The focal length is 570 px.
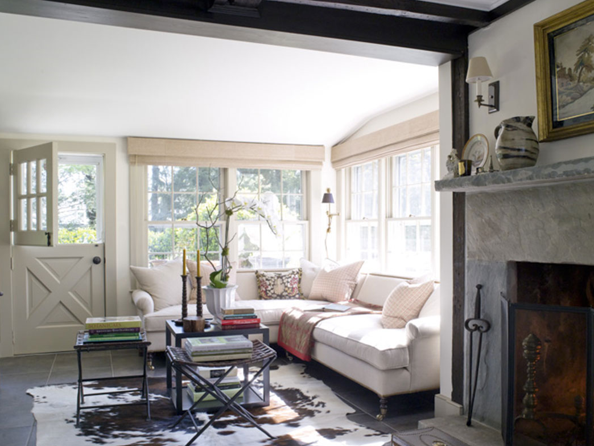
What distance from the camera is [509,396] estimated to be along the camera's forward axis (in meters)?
2.57

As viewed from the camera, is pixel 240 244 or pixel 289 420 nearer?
pixel 289 420

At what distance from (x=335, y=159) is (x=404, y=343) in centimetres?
328

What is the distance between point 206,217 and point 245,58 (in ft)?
7.43

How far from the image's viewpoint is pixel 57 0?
8.38 feet

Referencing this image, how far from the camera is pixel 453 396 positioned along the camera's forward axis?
3.32m

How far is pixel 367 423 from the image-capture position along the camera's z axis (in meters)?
3.47

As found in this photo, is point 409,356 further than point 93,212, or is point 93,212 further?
point 93,212

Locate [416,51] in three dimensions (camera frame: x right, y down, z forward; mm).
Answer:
(680, -971, 3239)

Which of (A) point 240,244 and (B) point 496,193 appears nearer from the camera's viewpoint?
(B) point 496,193

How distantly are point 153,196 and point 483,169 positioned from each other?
4.05m

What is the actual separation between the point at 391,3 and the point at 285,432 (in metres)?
2.44

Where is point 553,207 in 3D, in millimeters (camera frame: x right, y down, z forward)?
(1131, -70, 2479)

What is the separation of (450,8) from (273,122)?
3.13 metres

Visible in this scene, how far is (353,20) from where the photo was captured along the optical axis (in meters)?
3.08

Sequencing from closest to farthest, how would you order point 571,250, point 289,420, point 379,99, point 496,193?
point 571,250, point 496,193, point 289,420, point 379,99

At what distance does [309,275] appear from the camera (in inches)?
239

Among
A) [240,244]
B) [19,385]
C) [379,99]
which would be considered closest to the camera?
[19,385]

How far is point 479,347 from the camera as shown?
9.72ft

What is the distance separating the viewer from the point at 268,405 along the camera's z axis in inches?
150

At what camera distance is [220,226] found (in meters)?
6.38

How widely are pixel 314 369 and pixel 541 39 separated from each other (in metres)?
3.20

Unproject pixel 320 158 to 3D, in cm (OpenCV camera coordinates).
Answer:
(27, -74, 658)
